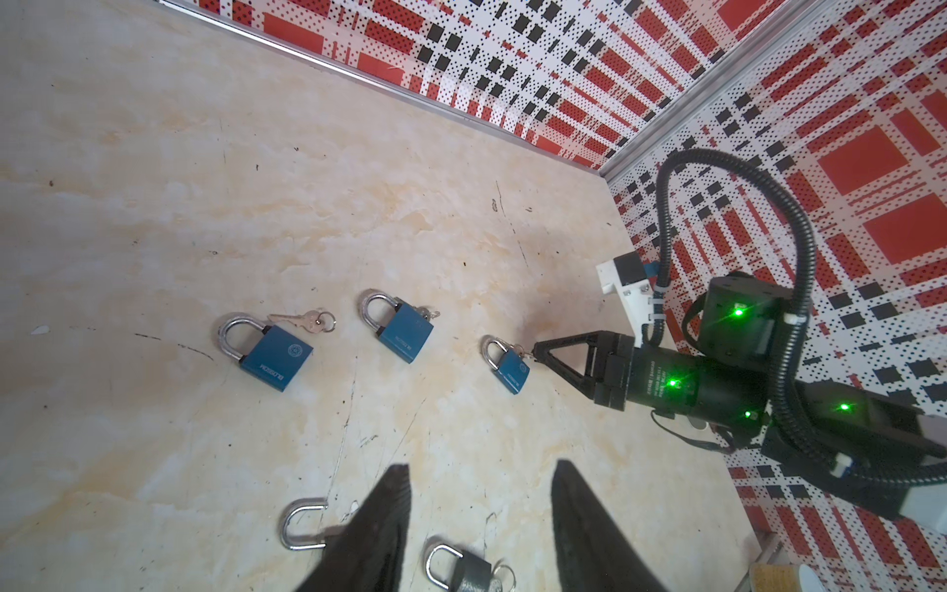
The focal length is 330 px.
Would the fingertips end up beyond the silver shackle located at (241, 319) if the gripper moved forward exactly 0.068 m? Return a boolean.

false

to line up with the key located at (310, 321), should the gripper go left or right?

left

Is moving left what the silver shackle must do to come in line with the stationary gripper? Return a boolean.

false

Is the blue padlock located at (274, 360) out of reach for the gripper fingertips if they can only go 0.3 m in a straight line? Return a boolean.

false

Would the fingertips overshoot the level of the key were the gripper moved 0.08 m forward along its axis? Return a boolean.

false

